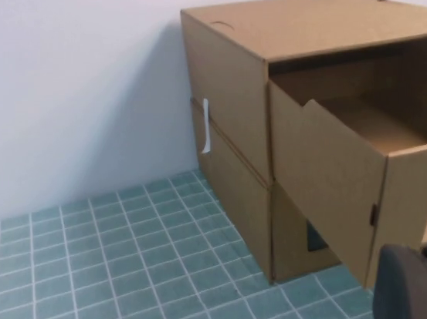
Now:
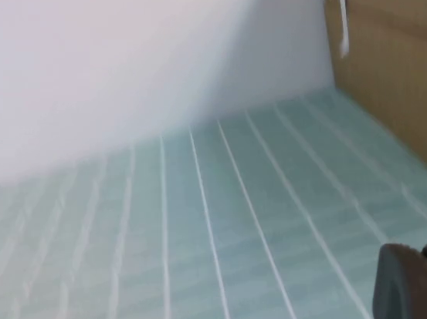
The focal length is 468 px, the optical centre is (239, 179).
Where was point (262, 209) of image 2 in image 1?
[127, 313]
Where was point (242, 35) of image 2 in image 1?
[117, 125]
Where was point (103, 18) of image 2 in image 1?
out of view
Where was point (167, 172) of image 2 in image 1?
[35, 261]
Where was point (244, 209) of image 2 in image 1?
[110, 312]
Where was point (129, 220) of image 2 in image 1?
out of view
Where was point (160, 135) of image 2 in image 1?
[27, 211]
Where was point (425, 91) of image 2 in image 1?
[264, 222]
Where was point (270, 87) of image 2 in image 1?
[141, 170]
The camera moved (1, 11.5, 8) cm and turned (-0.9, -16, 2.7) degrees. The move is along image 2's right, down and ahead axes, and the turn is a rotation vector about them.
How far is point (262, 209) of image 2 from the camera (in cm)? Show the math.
Same point in image 1: (127, 313)
Lens distortion: small
Without the rotation = (127, 313) rotated by (0.9, 16, -2.7) degrees = (266, 304)
Shift in y = 304 - 209 = 95 px
Pixels from centre = 304 - 179 = 125 px
Depth = (focal length * move down - pixels from centre * move ahead) / shift = (468 * 11.5 - 125 * 8) / 95 = (5382 - 1000) / 95 = 4382 / 95 = 46.1 cm
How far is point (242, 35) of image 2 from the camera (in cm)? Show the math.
Same point in image 1: (117, 125)
Lens distortion: small
Without the rotation = (117, 125) rotated by (0.9, 16, -2.7) degrees = (248, 122)
Shift in y = 122 - 35 = 87 px
Pixels from centre = 122 - 179 = -57 px
Depth = (focal length * move down - pixels from centre * move ahead) / shift = (468 * 11.5 - (-57) * 8) / 87 = (5382 - (-456)) / 87 = 5838 / 87 = 67.1 cm
